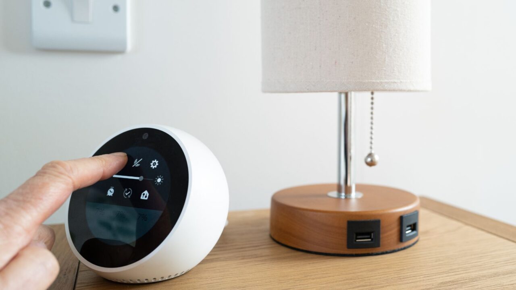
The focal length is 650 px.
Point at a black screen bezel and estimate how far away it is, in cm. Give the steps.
Pixel: (164, 220)
Edges: (94, 264), (173, 138)
Apparent span = sqrt((173 - 94)^2 + (264 - 138)^2) = 149 px
Actual span ≈ 9.2 cm
Distance from the camera = focal length * actual span / apparent span = 650 * 9.2 / 149 = 40.1 cm
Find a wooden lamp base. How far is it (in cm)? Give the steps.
Pixel: (344, 220)
Edges: (270, 218), (418, 222)
Apparent span = sqrt((418 - 270)^2 + (222 - 218)^2) = 148 px
Actual span ≈ 10.6 cm
Distance from the camera = focal length * actual span / apparent span = 650 * 10.6 / 148 = 46.6 cm
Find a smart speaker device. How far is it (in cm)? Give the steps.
Pixel: (150, 207)
Edges: (90, 267), (208, 150)
Apparent span = sqrt((208 - 90)^2 + (267 - 150)^2) = 166 px
Actual span ≈ 10.3 cm
Distance from the camera = focal length * actual span / apparent span = 650 * 10.3 / 166 = 40.3 cm
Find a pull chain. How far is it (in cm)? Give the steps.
Pixel: (371, 154)
Edges: (371, 166), (372, 92)
Apparent span = sqrt((372 - 371)^2 + (166 - 92)^2) = 74 px
Actual span ≈ 6.0 cm
Distance from the camera = focal length * actual span / apparent span = 650 * 6.0 / 74 = 52.7 cm
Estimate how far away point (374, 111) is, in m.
0.653
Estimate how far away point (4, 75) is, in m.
0.535
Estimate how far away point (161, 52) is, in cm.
57.2
